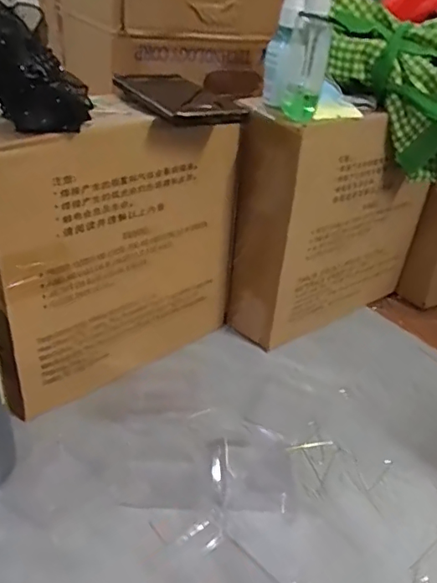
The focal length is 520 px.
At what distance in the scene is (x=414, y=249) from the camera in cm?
76.7

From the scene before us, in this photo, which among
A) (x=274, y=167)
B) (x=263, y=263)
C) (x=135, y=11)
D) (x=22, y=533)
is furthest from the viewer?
(x=135, y=11)

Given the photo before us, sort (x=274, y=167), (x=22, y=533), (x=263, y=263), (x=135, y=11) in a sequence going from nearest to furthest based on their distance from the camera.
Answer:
(x=22, y=533)
(x=274, y=167)
(x=263, y=263)
(x=135, y=11)

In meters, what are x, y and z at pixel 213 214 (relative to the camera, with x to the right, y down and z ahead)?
(-0.005, -0.086, 0.590)

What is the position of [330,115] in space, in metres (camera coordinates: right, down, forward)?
(0.115, -0.180, 0.548)

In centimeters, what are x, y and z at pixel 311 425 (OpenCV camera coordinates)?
(9.7, 14.1, 54.6)

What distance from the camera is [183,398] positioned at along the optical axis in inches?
22.10

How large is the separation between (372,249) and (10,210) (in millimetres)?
474

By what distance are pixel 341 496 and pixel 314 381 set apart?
0.539 feet

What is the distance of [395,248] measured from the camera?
0.752 meters

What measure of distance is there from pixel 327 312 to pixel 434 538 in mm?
324

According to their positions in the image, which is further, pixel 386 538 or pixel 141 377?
pixel 141 377

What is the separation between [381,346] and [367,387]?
0.086 metres

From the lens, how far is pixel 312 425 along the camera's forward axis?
1.784 feet

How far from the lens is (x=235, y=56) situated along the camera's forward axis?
0.736m

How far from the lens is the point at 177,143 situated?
1.681ft

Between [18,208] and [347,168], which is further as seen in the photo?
[347,168]

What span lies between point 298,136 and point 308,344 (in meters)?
0.275

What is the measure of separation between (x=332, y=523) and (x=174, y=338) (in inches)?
10.83

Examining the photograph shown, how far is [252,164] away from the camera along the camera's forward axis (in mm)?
564

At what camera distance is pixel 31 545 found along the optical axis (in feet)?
1.333

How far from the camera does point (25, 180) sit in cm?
41.4
